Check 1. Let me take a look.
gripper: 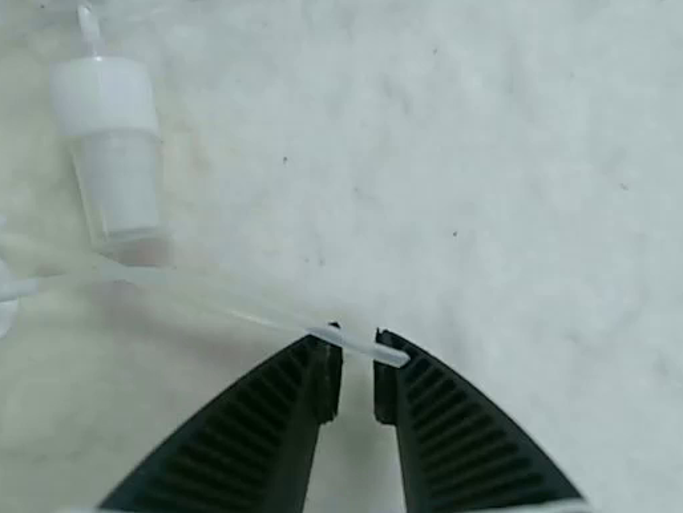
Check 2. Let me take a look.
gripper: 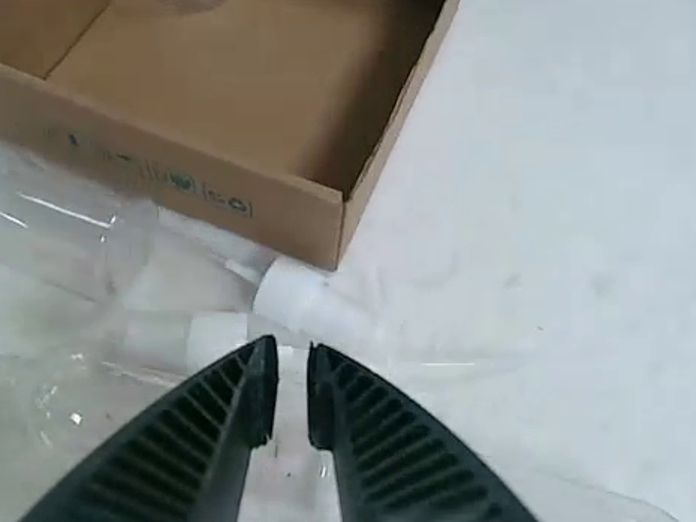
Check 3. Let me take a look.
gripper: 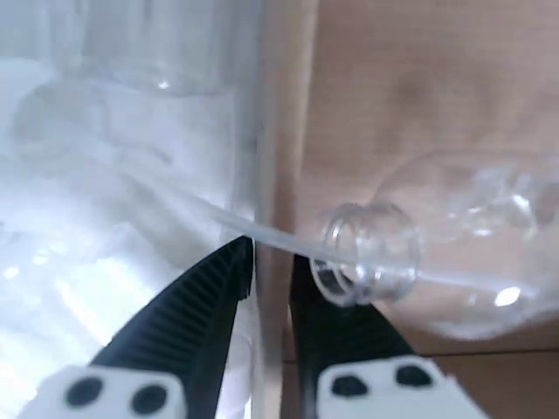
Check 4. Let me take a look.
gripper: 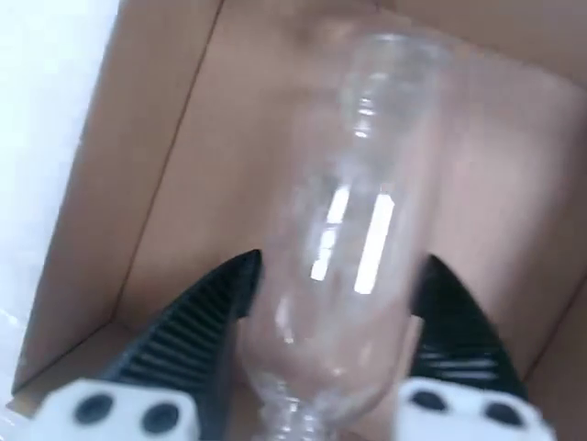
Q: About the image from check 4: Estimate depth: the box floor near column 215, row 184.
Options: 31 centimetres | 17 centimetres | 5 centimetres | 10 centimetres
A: 17 centimetres
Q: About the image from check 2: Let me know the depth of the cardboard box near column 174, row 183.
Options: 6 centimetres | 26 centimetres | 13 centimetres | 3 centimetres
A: 26 centimetres
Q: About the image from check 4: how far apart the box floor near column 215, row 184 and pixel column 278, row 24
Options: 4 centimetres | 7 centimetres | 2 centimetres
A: 7 centimetres
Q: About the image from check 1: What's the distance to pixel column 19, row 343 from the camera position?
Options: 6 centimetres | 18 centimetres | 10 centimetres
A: 18 centimetres
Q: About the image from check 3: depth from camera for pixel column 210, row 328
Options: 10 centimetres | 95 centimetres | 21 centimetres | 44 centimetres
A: 10 centimetres
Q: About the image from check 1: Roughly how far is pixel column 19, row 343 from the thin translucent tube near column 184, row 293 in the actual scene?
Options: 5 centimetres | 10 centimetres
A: 5 centimetres
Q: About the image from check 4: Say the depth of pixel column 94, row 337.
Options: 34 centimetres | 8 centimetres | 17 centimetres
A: 17 centimetres
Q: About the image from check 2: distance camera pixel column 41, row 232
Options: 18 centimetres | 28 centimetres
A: 28 centimetres
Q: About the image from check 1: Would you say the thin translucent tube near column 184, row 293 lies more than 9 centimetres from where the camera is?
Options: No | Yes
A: Yes
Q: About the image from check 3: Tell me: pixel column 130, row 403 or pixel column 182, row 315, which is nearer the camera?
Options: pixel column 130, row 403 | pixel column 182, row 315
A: pixel column 130, row 403
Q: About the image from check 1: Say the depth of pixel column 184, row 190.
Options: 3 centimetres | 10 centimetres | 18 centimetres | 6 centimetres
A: 18 centimetres
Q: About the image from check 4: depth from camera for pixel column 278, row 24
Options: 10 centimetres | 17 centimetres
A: 17 centimetres
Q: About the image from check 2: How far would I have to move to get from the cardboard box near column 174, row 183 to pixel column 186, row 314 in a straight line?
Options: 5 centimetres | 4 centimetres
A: 5 centimetres
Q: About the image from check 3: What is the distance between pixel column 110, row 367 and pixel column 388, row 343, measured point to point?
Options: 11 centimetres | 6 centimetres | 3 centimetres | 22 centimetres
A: 6 centimetres
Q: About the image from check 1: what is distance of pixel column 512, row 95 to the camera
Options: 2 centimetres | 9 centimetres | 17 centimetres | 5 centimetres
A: 17 centimetres
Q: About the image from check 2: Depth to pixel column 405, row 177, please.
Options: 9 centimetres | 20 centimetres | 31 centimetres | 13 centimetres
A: 31 centimetres
